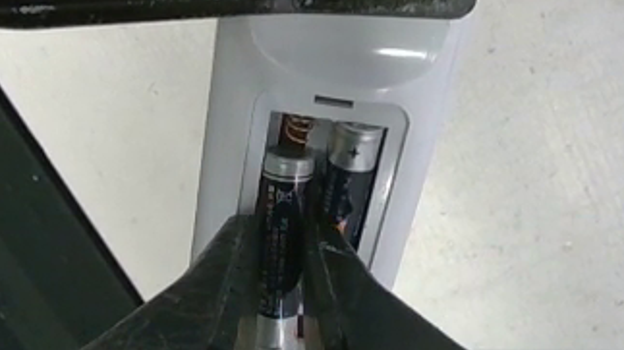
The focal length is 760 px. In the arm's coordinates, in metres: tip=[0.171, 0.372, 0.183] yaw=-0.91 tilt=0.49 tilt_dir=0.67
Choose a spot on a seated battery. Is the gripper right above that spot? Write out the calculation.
Seated battery: pixel (350, 180)
Where the gripper would land: (278, 230)
Offset right in the picture ≈ 0.013 m
Offset up in the picture ≈ 0.013 m
Picture right, in the arm's axes = (cos(yaw), sin(yaw)) = (cos(-0.91), sin(-0.91)) = (0.614, -0.790)
Picture up, in the arm's axes = (-sin(yaw), cos(yaw)) = (0.790, 0.614)
Move = offset right * picture right + offset up * picture up = 0.013 * (0.614, -0.790) + 0.013 * (0.790, 0.614) = (0.018, -0.002) m
New position = tip + move = (0.171, 0.372) + (0.018, -0.002) = (0.189, 0.370) m
Distance to move = sqrt(0.018^2 + (-0.002)^2) = 0.018 m
Lined up (within 0.02 m)? 0.018 < 0.02, so yes
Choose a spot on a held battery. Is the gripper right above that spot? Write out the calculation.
Held battery: pixel (283, 192)
Where the gripper would land: (278, 230)
Offset right in the picture ≈ 0.001 m
Offset up in the picture ≈ 0.011 m
Picture right, in the arm's axes = (cos(yaw), sin(yaw)) = (cos(-0.91), sin(-0.91)) = (0.614, -0.790)
Picture up, in the arm's axes = (-sin(yaw), cos(yaw)) = (0.790, 0.614)
Move = offset right * picture right + offset up * picture up = 0.001 * (0.614, -0.790) + 0.011 * (0.790, 0.614) = (0.009, 0.006) m
New position = tip + move = (0.171, 0.372) + (0.009, 0.006) = (0.180, 0.378) m
Distance to move = sqrt(0.009^2 + 0.006^2) = 0.011 m
Lined up (within 0.02 m)? 0.011 < 0.02, so yes
